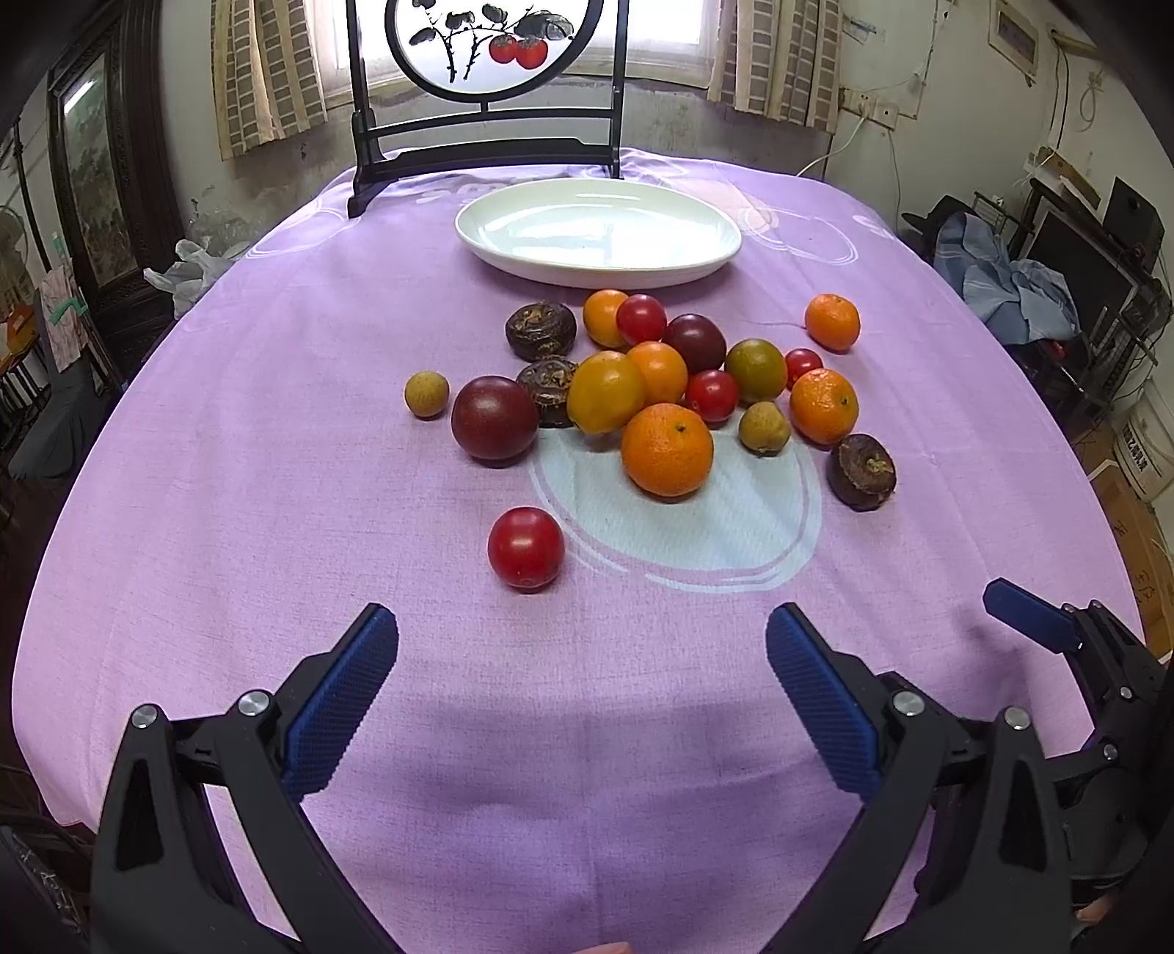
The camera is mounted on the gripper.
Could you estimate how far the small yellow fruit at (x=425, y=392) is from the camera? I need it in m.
It's 0.225 metres away.

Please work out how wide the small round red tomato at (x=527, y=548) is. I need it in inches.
About 1.2 inches.

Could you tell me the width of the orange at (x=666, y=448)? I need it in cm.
4.2 centimetres, roughly.

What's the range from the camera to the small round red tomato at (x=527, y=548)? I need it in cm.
The camera is 16.8 centimetres from the small round red tomato at (x=527, y=548).

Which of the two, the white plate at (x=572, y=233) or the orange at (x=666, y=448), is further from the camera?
The white plate is further.

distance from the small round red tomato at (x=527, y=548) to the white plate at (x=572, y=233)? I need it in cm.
Approximately 33.4 centimetres.

